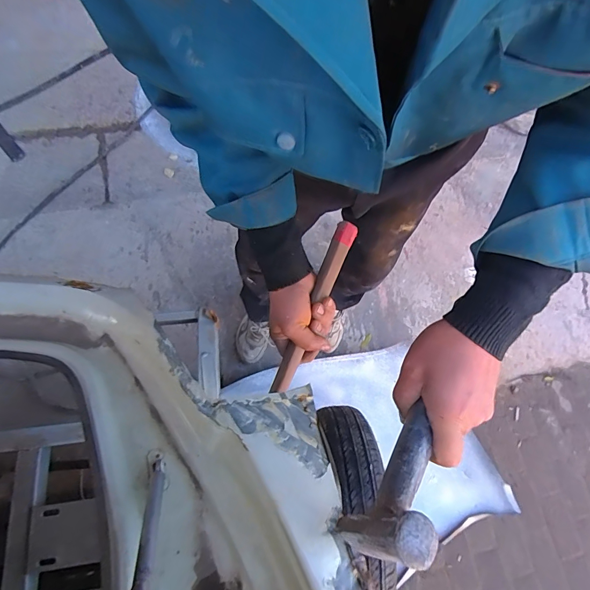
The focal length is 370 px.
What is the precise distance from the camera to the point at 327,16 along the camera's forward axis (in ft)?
0.60

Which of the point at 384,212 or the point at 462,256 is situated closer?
the point at 384,212

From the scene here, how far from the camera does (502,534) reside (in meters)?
1.19

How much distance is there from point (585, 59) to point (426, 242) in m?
1.24

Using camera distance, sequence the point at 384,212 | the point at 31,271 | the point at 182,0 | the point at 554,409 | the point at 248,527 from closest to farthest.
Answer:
the point at 182,0
the point at 248,527
the point at 384,212
the point at 31,271
the point at 554,409

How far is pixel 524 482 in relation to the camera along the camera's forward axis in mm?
1240

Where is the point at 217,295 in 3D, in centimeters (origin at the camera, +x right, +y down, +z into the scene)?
(-26.0, 0.1, 128.2)

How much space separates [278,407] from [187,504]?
0.14 meters

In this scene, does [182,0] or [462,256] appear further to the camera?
[462,256]

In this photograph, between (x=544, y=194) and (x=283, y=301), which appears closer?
(x=544, y=194)

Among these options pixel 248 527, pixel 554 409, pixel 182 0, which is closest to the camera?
pixel 182 0

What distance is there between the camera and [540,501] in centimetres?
122.3

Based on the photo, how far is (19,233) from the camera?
1209 mm

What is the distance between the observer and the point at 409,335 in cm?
135.6

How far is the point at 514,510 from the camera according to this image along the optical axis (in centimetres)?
114.9

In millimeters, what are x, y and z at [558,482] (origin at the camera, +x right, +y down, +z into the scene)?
(938, 668, 1256)

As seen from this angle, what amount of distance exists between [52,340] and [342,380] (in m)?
0.94

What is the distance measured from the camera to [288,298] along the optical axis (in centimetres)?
49.5

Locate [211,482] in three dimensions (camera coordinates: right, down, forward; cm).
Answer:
(-9.0, 20.8, 41.1)

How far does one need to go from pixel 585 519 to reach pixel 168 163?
1.91 m

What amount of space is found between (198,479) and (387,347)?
3.262 ft

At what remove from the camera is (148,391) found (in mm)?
472

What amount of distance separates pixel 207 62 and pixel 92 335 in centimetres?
40.2
